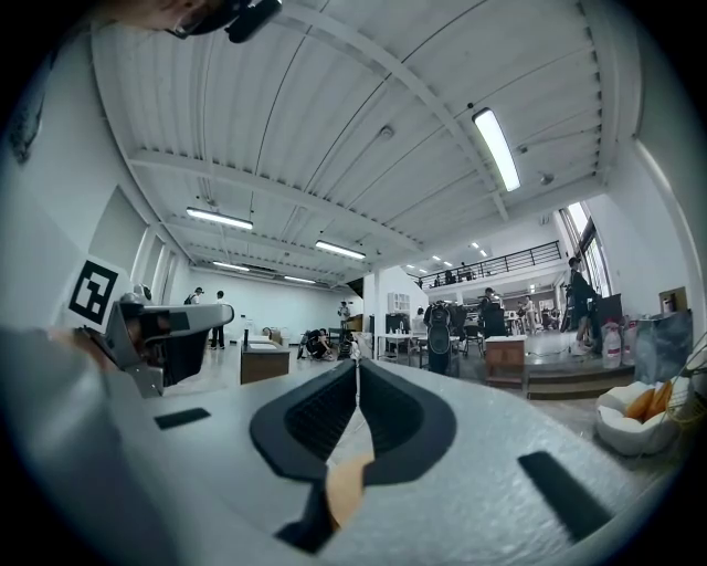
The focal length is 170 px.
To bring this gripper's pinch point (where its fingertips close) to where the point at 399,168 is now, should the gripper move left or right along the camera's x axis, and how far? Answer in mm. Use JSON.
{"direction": "right", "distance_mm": 538}

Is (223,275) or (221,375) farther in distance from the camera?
(223,275)

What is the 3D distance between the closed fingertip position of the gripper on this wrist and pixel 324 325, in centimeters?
629.9

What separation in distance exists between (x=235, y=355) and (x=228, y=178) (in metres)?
4.042

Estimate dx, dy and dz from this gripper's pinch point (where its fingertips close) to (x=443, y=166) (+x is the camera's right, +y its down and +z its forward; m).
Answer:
(1.082, -1.421, 1.577)

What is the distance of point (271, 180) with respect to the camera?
76.48 inches

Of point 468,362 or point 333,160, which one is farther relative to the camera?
point 468,362

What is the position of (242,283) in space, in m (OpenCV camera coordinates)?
(-3.884, 0.211, 5.028)

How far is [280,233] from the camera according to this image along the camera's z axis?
338.4 cm

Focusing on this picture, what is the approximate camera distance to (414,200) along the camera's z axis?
2349 millimetres

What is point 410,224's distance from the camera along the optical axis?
2999mm

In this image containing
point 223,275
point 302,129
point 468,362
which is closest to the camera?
point 302,129

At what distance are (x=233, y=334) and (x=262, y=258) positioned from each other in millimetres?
2710

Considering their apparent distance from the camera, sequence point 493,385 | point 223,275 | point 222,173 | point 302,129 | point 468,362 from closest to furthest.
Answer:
point 302,129 < point 222,173 < point 493,385 < point 468,362 < point 223,275

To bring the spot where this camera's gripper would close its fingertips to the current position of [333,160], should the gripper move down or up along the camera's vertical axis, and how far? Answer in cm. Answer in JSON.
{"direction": "up", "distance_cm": 143.2}

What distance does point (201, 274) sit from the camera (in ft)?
14.521

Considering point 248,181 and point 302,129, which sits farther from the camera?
point 248,181

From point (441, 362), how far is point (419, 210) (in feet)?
8.378

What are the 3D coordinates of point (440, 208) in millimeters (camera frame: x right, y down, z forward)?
(1395, -1146, 2473)

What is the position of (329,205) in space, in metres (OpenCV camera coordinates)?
(-0.410, -1.123, 2.439)

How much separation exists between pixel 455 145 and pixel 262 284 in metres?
6.146

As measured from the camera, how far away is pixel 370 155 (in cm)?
164.1

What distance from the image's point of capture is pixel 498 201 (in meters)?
1.858

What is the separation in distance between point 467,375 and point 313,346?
11.779 ft

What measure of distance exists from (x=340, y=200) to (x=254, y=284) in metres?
4.528

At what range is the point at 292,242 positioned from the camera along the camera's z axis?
3.803 meters

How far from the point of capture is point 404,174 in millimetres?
1875
